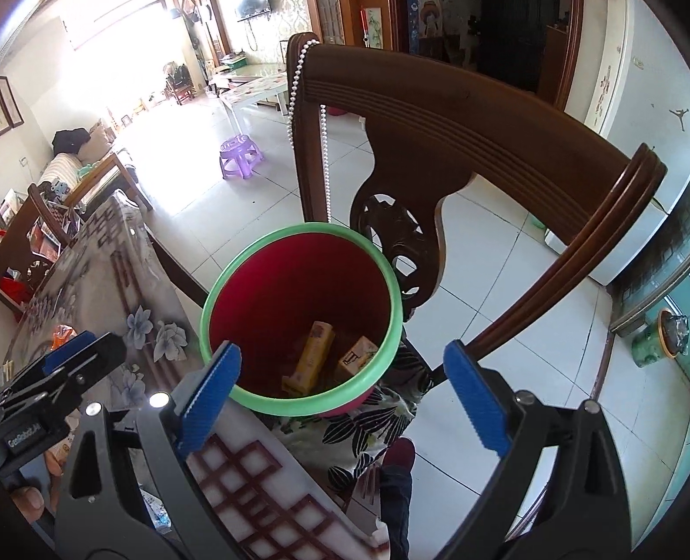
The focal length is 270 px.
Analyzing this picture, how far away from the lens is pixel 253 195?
59.83 inches

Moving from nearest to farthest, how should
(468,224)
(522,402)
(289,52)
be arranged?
(522,402)
(289,52)
(468,224)

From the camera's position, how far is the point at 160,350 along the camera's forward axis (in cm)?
25.6

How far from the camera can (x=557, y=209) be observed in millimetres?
141

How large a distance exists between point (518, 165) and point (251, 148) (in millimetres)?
1817

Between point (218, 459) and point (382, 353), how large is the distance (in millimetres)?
195

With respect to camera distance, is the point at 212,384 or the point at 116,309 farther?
the point at 116,309

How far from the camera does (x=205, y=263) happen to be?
4.208 feet

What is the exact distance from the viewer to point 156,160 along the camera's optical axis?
2.097m

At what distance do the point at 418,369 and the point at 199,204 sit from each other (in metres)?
1.708

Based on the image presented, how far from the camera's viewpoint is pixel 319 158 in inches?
15.22

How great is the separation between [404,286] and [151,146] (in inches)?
141.49

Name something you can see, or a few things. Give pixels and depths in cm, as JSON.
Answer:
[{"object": "long yellow carton", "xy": [312, 362], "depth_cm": 42.8}, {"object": "smaller orange-yellow box", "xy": [358, 355], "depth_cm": 37.0}, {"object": "floral-patterned seat", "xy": [380, 414], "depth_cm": 43.4}]

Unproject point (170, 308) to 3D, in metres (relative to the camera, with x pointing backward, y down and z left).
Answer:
(-0.301, 0.040, 0.232)

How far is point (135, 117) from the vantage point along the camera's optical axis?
3.273 m

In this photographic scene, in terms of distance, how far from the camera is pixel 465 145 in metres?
0.188

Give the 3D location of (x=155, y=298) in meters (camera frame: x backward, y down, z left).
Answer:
(-0.299, 0.028, 0.257)

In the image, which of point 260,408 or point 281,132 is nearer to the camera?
point 260,408
